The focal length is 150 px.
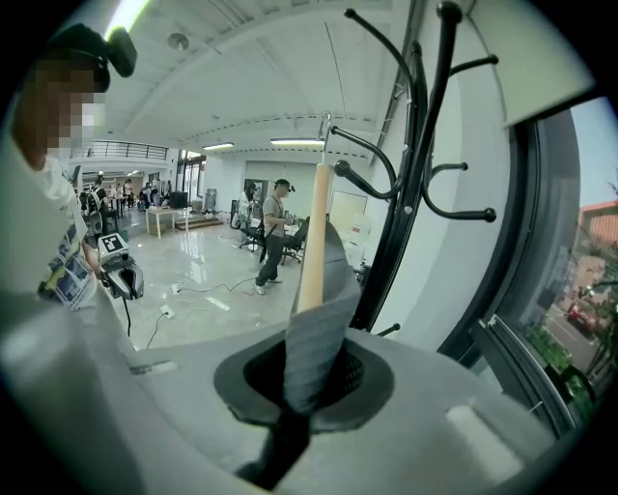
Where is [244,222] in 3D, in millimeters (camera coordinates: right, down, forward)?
(-1614, -618, 3352)

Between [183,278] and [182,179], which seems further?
[182,179]

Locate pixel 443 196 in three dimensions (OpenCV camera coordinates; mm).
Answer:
(472, -183, 396)

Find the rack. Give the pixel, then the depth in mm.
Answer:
[415, 175], 179 mm

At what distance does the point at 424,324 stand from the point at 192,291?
2362 millimetres

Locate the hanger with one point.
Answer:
(314,243)

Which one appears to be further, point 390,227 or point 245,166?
point 245,166

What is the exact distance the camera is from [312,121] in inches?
89.06

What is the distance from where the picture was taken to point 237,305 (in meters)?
1.65

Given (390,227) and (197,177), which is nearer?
(390,227)

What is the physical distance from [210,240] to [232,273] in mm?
1840

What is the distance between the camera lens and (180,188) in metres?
4.24

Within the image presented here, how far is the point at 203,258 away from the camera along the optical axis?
2488 millimetres

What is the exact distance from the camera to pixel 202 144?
3524 millimetres

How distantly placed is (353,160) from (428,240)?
4228 mm

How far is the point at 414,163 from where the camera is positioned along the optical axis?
0.17m

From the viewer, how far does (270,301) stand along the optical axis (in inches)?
73.11

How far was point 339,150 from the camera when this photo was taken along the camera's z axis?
11.880 ft

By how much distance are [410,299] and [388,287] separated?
322 millimetres
